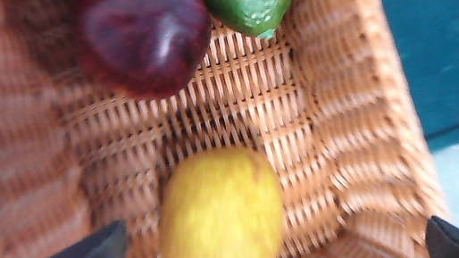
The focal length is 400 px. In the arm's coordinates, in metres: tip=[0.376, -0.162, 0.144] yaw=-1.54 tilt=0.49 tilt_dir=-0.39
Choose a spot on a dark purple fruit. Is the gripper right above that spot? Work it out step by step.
Dark purple fruit: pixel (145, 27)
Going straight down, the gripper lands at: (252, 210)
Offset right in the image ≈ -0.046 m
Offset up in the image ≈ 0.075 m
Image right, in the arm's axes = (cos(yaw), sin(yaw)) = (cos(-1.54), sin(-1.54)) = (0.031, -1.000)
Image up, in the arm's axes = (-sin(yaw), cos(yaw)) = (1.000, 0.031)
Move = offset right · image right + offset up · image up = -0.046 · (0.031, -1.000) + 0.075 · (1.000, 0.031) = (0.074, 0.048) m
Goal = tip + move = (0.376, -0.162) + (0.074, 0.048) = (0.450, -0.114) m
Length of the move = √(0.074² + 0.048²) = 0.088 m
Lined up (within 0.02 m)? 0.088 ≥ 0.02, so no
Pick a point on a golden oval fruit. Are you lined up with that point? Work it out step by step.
Golden oval fruit: pixel (221, 221)
Going straight down, the gripper lands at: (252, 210)
Offset right in the image ≈ -0.014 m
Offset up in the image ≈ -0.005 m
Image right, in the arm's axes = (cos(yaw), sin(yaw)) = (cos(-1.54), sin(-1.54)) = (0.031, -1.000)
Image up, in the arm's axes = (-sin(yaw), cos(yaw)) = (1.000, 0.031)
Move = offset right · image right + offset up · image up = -0.014 · (0.031, -1.000) + (-0.005) · (1.000, 0.031) = (-0.005, 0.014) m
Goal = tip + move = (0.376, -0.162) + (-0.005, 0.014) = (0.371, -0.148) m
Length of the move = √((-0.005)² + 0.014²) = 0.015 m
Lined up (within 0.02 m)? 0.015 < 0.02, so yes
